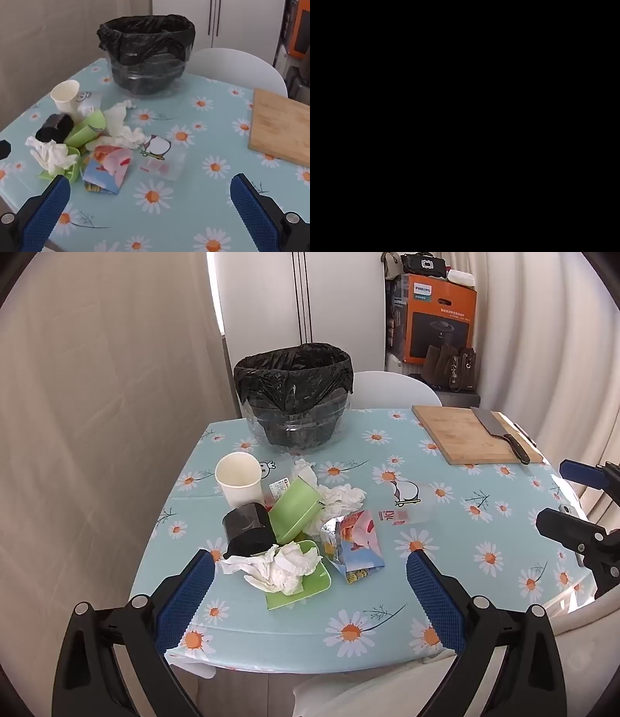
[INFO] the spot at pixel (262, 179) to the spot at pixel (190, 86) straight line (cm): 34.9
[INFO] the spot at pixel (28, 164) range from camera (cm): 36.8
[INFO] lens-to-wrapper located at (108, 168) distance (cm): 34.0
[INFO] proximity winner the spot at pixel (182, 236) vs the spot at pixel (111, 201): spot at pixel (182, 236)
